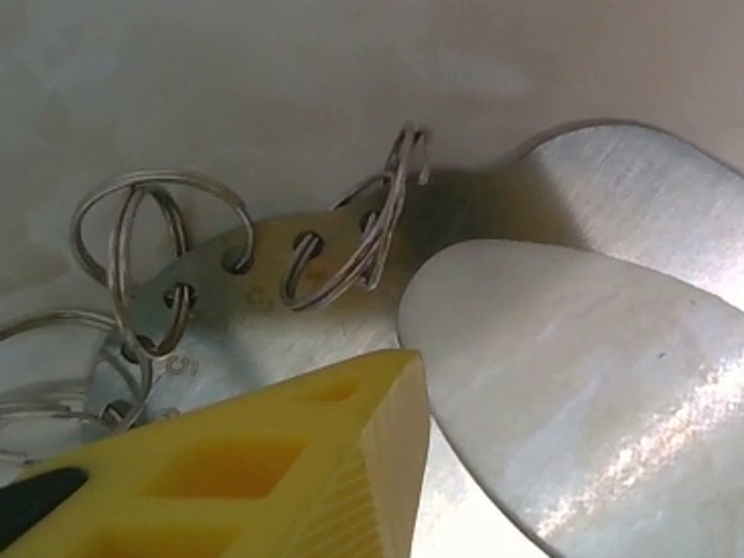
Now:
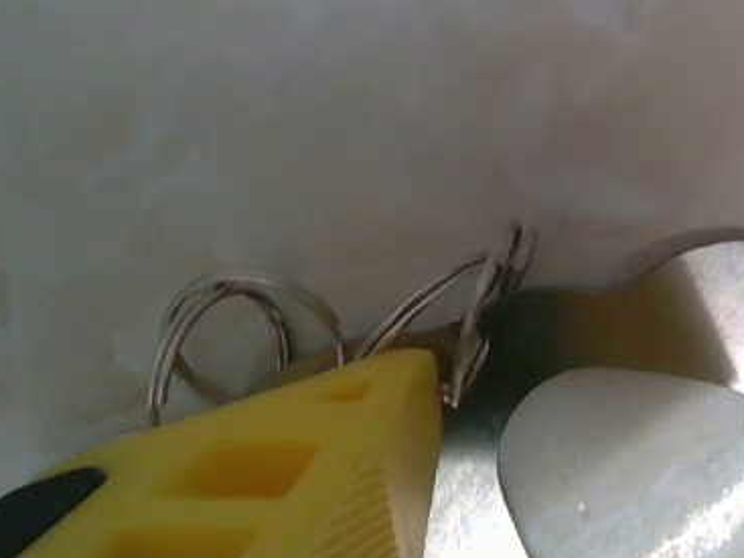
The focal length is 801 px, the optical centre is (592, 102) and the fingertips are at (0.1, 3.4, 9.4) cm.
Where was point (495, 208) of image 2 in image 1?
[384, 89]
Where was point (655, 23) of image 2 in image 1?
out of view
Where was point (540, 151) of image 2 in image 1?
[423, 39]
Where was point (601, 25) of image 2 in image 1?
out of view
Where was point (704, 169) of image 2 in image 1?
[575, 57]
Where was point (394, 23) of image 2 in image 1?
out of view
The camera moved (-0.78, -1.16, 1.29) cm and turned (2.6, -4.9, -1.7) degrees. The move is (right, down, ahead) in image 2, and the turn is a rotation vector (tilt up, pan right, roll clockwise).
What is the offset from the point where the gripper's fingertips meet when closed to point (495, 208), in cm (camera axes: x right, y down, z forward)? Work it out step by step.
In image 1: (384, 89)
Lens distortion: small
With the camera's turn undone = (384, 89) rotated by (-2.6, 4.9, 1.7) degrees = (456, 120)
Shift in y = 120 - 208 = -88 px
Pixels from centre = 120 - 102 = 18 px
Depth = (focal length · move down - pixels from centre · move ahead) / shift = (801 · (-1.16) - 18 · 1.29) / (-88) = (-929.16 - 23.22) / (-88) = -952.38 / (-88) = 10.8 cm
Right of the camera = (x - centre x) · depth / focal length = (495 - 592) · 10.8 / 801 = -1.3 cm
Down from the camera = (y - centre y) · depth / focal length = (208 - 102) · 10.8 / 801 = 1.4 cm
Offset = (right, down, depth) - fingertips = (-1.3, 1.4, 10.8) - (0.1, 3.4, 9.4) = (-1.4, -2.0, 1.4) cm
Between the fingers? no
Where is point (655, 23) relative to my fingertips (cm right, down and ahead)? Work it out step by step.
In image 1: out of view, so can't triangulate
Depth ≈ 11.2 cm
Right of the camera = (x - centre x) · depth / focal length = (655 - 592) · 11.2 / 801 = 0.9 cm
Down from the camera = (y - centre y) · depth / focal length = (23 - 102) · 11.2 / 801 = -1.1 cm
Offset = (right, down, depth) - fingertips = (0.9, -1.1, 11.2) - (0.1, 3.4, 9.4) = (0.8, -4.5, 1.8) cm
Between the fingers? no
